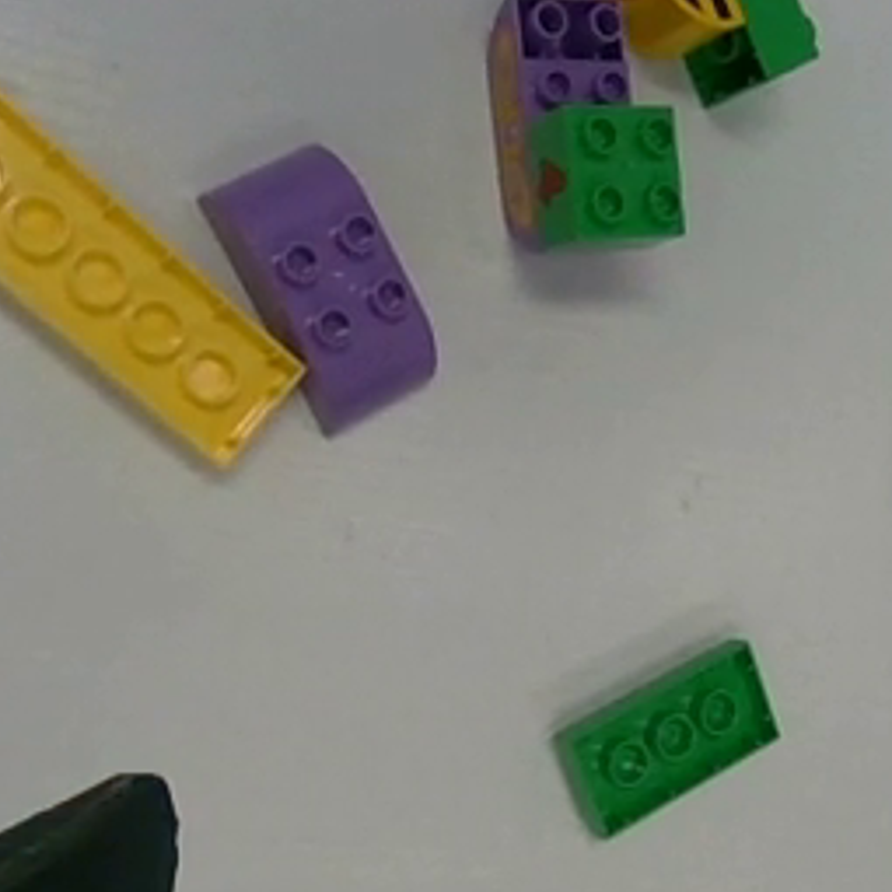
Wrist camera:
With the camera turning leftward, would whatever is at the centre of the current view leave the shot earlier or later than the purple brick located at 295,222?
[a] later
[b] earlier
b
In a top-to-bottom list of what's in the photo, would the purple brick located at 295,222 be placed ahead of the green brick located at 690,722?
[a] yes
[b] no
a
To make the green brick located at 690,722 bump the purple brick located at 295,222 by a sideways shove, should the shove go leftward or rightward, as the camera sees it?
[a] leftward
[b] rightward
a
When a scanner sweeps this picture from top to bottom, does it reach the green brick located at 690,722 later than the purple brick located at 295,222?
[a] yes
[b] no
a
